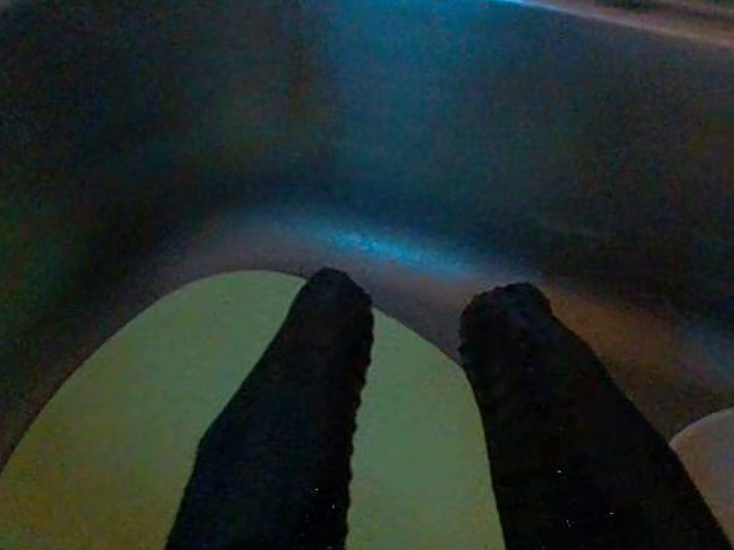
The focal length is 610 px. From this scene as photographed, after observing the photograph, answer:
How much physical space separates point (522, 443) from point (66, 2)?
262 millimetres

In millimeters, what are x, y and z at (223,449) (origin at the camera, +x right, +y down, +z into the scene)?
(-15, 19, 65)

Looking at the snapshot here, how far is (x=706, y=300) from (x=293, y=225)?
226mm

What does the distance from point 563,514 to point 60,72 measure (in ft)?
0.86

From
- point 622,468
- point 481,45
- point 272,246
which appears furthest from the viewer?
point 272,246

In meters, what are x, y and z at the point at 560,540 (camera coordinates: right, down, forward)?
(0.021, 0.028, 0.064)

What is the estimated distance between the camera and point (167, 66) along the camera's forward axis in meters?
0.28

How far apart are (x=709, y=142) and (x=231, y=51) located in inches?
9.16

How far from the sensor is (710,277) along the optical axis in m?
0.30

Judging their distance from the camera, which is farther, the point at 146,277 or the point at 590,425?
the point at 146,277

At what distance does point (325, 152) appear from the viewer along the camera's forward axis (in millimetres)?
332

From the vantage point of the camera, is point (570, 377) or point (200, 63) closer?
point (570, 377)

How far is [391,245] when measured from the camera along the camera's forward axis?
34.6 centimetres

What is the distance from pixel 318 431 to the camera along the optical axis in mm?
65

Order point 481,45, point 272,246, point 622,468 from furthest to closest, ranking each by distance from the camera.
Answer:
1. point 272,246
2. point 481,45
3. point 622,468

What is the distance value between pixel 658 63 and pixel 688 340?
14.3 cm

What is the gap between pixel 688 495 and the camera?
60 millimetres

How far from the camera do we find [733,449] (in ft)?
0.78

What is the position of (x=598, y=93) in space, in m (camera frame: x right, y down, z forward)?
(0.110, -0.086, 0.277)

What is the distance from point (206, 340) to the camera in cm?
29.4

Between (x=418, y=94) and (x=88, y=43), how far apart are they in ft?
0.51

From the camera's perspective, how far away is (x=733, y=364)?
29.9cm

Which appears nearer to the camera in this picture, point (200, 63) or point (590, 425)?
point (590, 425)
